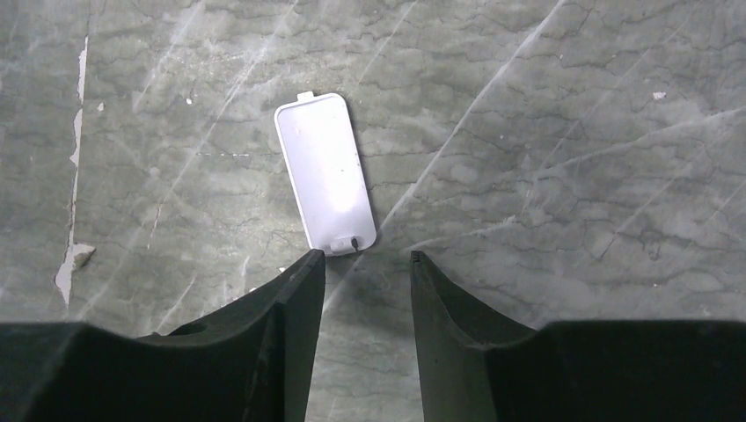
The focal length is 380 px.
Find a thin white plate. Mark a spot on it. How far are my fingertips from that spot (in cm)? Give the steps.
Where the fingertips would meet: pixel (365, 257), depth ~ 14.9 cm
Thin white plate: pixel (311, 120), depth ~ 14.4 cm
Ahead = object depth - fingertip depth = 14.4 - 14.9 = -0.5 cm
Right of the fingertips ~ -2.0 cm
Down from the fingertips ~ -5.2 cm
Total distance = sqrt(ahead**2 + right**2 + down**2) = sqrt((-0.5)**2 + (-2.0)**2 + (-5.2)**2) = 5.6 cm
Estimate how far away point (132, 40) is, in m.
0.143
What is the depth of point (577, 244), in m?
0.149
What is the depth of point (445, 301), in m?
0.090
